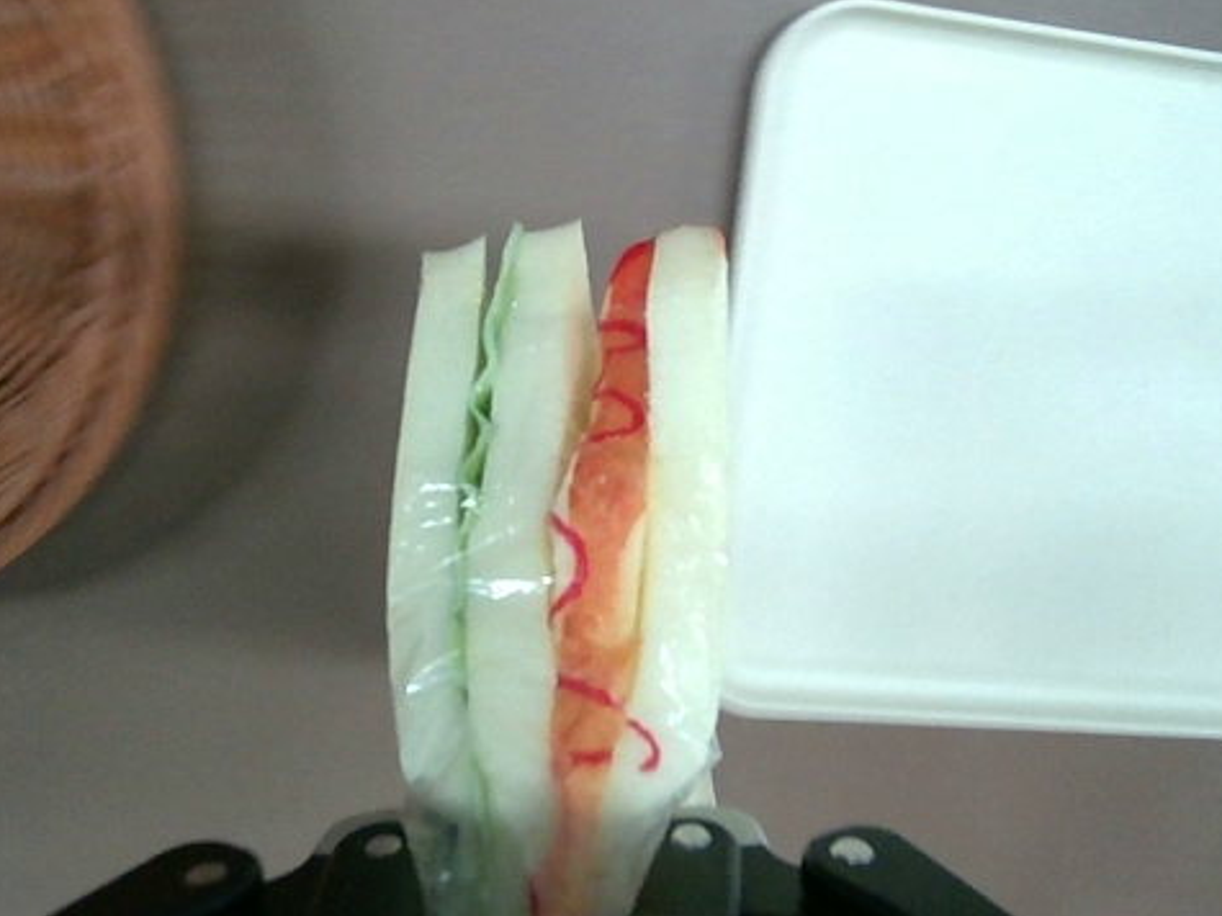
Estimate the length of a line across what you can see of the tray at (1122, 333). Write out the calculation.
Actual span ≈ 27.3 cm
Opposite edges: (1109, 732), (1140, 46)
Span in pixels = √((1140 - 1109)² + (732 - 46)²) = 687 px
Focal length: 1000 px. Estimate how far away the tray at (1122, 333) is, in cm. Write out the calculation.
Distance = focal length · actual span / span in pixels = 1000 · 27.3 / 687 = 39.7 cm
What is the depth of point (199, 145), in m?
0.322
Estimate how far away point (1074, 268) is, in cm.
36.3
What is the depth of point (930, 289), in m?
0.359
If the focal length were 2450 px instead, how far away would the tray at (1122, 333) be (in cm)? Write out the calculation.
Distance = focal length · actual span / span in pixels = 2450 · 27.3 / 687 = 97.4 cm
